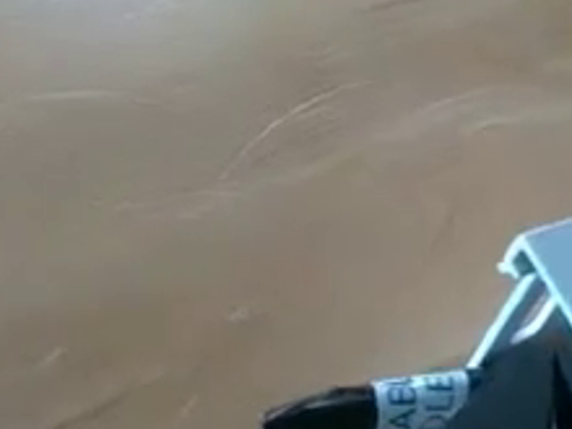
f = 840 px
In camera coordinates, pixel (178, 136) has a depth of 7 in.
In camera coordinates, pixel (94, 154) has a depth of 7 in.
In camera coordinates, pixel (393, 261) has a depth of 7 in.
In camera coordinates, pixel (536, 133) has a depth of 8 in.
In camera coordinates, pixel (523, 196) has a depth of 7 in.
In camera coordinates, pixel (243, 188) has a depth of 7 in.
